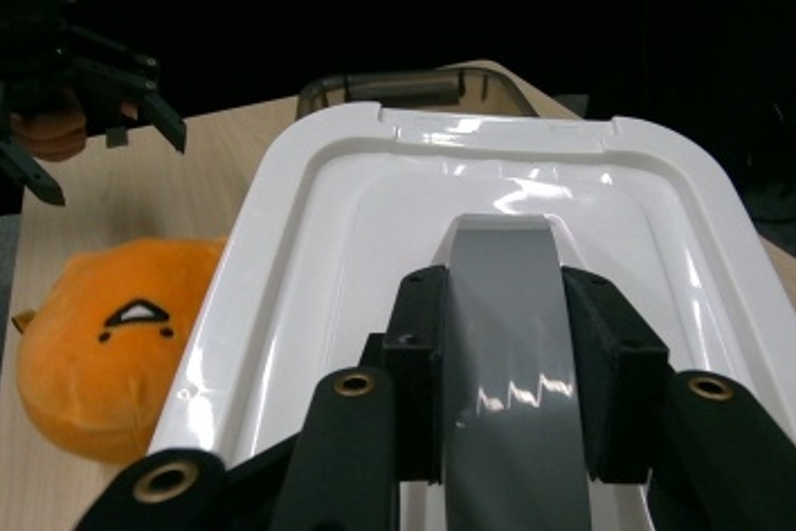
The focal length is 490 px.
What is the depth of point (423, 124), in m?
0.189
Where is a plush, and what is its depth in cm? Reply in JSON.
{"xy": [104, 334], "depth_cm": 23.6}
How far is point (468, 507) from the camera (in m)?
0.071
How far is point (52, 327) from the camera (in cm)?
24.7
